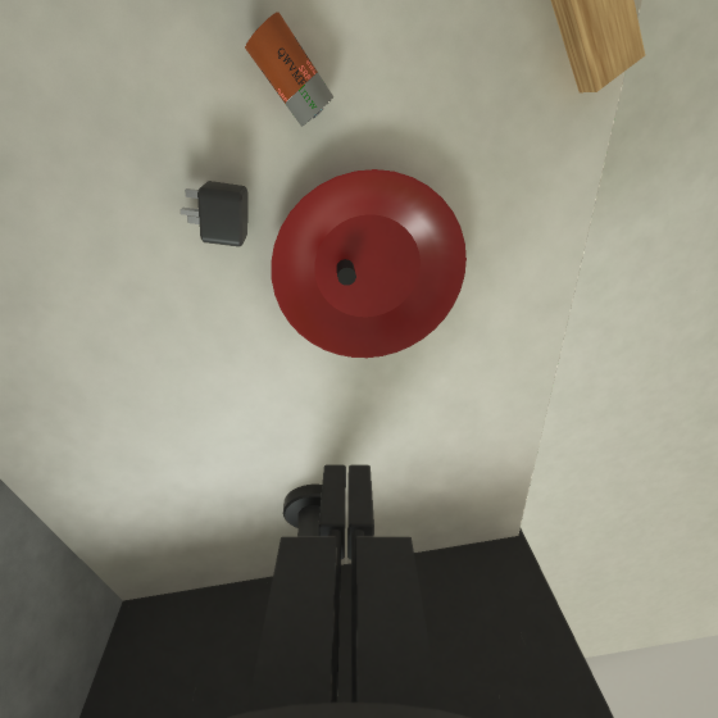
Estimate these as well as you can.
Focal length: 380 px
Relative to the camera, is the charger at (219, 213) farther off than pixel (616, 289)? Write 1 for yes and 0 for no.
0

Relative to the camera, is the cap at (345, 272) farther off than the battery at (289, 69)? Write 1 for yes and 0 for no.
1

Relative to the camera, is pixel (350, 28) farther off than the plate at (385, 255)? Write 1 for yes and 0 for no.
0

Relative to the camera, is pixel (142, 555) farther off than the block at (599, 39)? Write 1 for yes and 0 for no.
1

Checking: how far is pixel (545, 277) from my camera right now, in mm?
I'd estimate 422 mm.

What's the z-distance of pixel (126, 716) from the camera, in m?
Close to 0.566 m.

